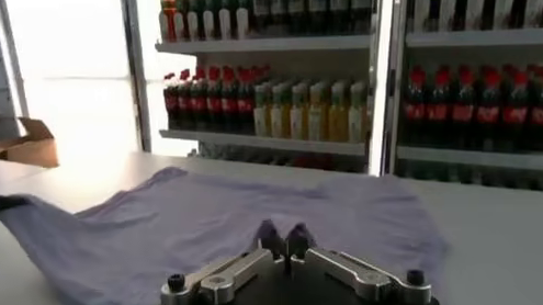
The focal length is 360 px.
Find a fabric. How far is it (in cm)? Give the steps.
Location: (106, 251)
Edge pixels: (35, 265), (420, 206)
Span in the image = sqrt((420 - 35)^2 + (265 - 206)^2) = 389 px
Real span ≈ 55.5 cm
Distance from the camera = focal length * real span / span in the image = 360 * 55.5 / 389 = 51.4 cm
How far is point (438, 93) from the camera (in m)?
1.134
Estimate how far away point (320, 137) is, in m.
1.317
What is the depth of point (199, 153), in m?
1.823
